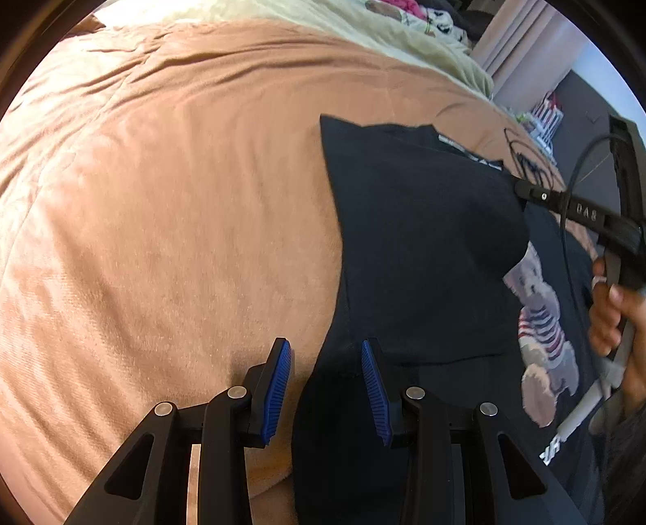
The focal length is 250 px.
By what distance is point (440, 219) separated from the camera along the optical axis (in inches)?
6.77

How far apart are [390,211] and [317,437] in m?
0.152

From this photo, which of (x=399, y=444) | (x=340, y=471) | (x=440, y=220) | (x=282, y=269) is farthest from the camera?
(x=440, y=220)

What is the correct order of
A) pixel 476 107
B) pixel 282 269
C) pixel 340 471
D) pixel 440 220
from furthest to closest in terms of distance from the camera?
pixel 476 107 → pixel 440 220 → pixel 282 269 → pixel 340 471

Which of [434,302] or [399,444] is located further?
[434,302]

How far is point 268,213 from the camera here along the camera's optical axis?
16.0cm

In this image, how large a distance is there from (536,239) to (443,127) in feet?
0.706

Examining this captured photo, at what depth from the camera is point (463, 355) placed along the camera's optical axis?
0.470 ft

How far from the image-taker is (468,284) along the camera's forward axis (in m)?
0.166

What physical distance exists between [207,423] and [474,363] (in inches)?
6.65

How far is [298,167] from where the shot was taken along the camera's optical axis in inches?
7.40

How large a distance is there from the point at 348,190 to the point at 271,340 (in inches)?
4.74

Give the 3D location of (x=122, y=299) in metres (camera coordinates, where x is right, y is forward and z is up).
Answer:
(-0.110, 0.104, -0.018)

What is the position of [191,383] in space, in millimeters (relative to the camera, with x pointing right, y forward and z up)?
(-63, 98, -57)

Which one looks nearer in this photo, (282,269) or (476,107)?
(282,269)

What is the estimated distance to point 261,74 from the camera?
0.777ft

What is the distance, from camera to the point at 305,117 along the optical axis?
0.223m

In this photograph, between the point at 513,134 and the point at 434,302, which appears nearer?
the point at 434,302

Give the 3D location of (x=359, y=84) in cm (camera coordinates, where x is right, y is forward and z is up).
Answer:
(5.0, 27.9, 24.6)

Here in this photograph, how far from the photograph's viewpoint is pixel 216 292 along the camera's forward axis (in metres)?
0.125

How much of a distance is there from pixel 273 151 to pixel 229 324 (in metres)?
0.143

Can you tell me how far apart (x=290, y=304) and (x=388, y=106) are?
0.290 metres

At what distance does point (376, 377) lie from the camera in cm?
8.1
